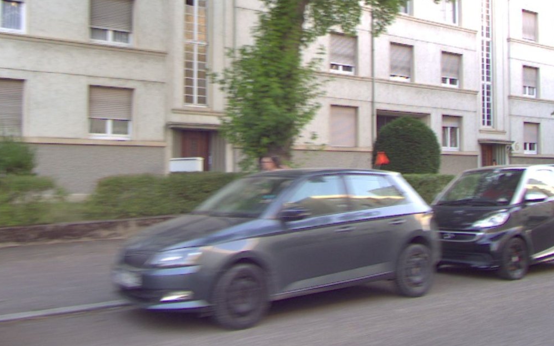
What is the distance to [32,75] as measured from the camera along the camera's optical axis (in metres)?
16.0

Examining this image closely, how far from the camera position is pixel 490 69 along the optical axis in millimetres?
30766

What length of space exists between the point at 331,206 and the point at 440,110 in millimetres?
23460

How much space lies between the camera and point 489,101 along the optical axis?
1212 inches

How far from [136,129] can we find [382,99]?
11952 millimetres

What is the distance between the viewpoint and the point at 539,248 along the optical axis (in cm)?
829

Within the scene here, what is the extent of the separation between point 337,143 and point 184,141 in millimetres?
6967

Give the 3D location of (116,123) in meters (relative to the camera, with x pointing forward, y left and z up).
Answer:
(18.29, 5.53, 1.65)

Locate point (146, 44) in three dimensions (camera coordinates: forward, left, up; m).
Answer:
(18.21, 4.48, 4.24)

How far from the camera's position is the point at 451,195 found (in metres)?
8.64

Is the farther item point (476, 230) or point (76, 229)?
point (76, 229)

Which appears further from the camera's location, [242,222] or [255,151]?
[255,151]

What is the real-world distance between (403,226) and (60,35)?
45.2ft

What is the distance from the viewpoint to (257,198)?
18.6 feet

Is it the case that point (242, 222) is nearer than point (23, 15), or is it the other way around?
point (242, 222)

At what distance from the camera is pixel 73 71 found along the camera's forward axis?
54.9ft

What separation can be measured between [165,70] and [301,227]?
566 inches

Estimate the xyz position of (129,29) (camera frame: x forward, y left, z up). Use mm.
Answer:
(18095, 5054, 4727)

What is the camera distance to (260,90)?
10941mm

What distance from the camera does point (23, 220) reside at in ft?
30.6

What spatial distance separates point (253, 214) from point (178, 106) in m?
14.4

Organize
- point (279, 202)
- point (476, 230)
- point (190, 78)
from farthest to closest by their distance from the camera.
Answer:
point (190, 78)
point (476, 230)
point (279, 202)

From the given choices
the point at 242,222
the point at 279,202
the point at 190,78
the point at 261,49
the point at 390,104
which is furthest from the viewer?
the point at 390,104
